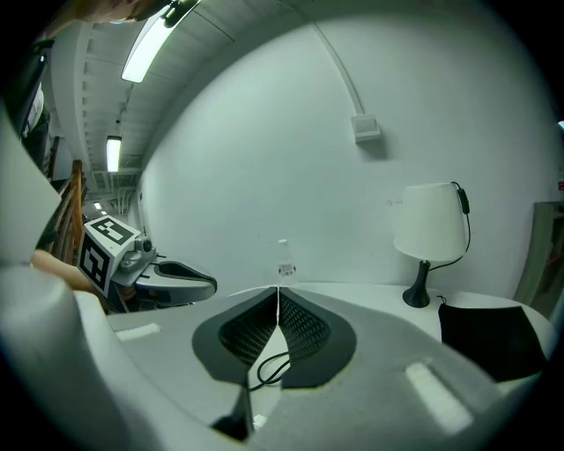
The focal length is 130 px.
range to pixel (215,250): 86.1 centimeters.
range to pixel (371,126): 32.1 centimeters.
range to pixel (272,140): 53.1 centimeters.
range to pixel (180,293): 12.7 centimeters.
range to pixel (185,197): 95.5 centimeters.
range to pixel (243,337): 6.1 centimeters.
